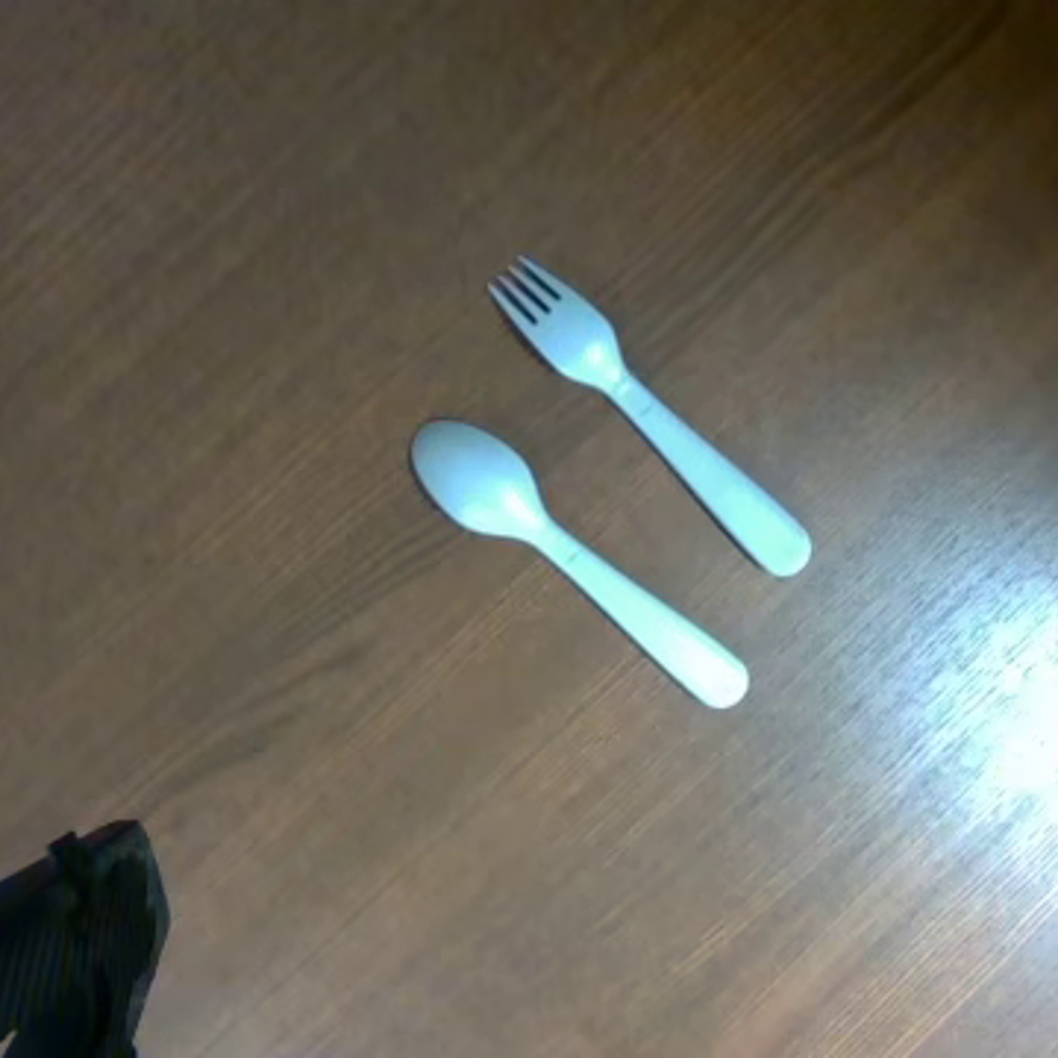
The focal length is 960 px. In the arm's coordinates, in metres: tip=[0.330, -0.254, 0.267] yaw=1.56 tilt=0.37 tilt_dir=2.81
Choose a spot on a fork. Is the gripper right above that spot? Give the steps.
Fork: pixel (553, 318)
Spot straight below the gripper: (535, 563)
Error right in the picture ≈ 0.006 m
Error up in the picture ≈ 0.091 m
Picture right, in the arm's axes = (cos(yaw), sin(yaw)) = (cos(1.56), sin(1.56)) = (0.011, 1.000)
Picture up, in the arm's axes = (-sin(yaw), cos(yaw)) = (-1.000, 0.011)
Move = error right × picture right + error up × picture up = 0.006 × (0.011, 1.000) + 0.091 × (-1.000, 0.011) = (-0.091, 0.007) m
Goal = tip + move = (0.330, -0.254) + (-0.091, 0.007) = (0.239, -0.247) m
Distance to move = √((-0.091)² + 0.007²) = 0.091 m
Lined up (within 0.02 m)? 0.091 ≥ 0.02, so no
